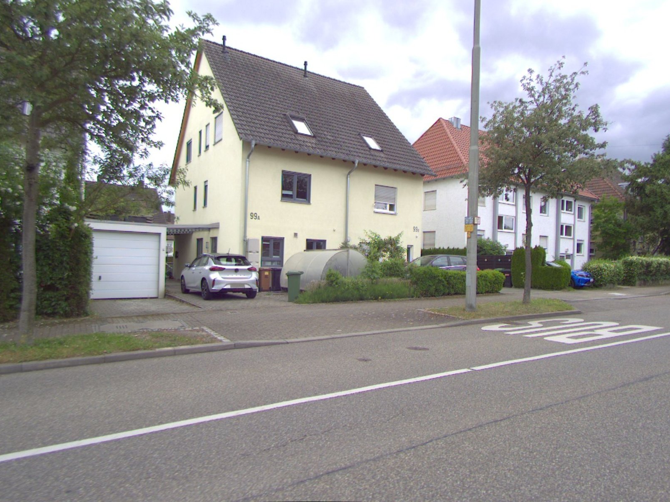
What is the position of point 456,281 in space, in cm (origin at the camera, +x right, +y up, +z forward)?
(455, -110, 1577)

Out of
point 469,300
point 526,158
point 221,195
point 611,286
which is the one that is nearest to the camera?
point 469,300

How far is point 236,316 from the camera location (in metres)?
9.03

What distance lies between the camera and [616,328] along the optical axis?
9.03 metres

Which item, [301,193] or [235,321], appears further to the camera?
[301,193]

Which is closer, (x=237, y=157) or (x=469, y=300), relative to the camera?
(x=469, y=300)

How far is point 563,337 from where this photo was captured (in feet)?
26.2

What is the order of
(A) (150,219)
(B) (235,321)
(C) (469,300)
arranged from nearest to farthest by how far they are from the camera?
1. (B) (235,321)
2. (C) (469,300)
3. (A) (150,219)

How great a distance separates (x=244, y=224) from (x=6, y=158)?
8.71m

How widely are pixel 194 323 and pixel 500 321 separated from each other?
6.95m

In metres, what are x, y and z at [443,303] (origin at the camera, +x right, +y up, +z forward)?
(3.08, -1.44, 11.91)

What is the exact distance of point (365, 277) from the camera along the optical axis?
13681 millimetres

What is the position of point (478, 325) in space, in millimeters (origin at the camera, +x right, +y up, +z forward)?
(3148, -1576, 9225)

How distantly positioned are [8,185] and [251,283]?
6.89 m

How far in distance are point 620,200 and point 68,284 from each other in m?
43.6

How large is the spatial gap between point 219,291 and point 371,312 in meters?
5.60

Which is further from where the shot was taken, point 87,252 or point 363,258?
point 363,258

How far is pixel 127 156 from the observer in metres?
7.43

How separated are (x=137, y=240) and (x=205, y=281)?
3650mm

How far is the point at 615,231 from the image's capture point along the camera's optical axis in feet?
126

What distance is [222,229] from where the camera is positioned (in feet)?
57.3

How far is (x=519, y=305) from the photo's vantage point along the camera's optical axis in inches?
473

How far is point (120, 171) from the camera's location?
345 inches
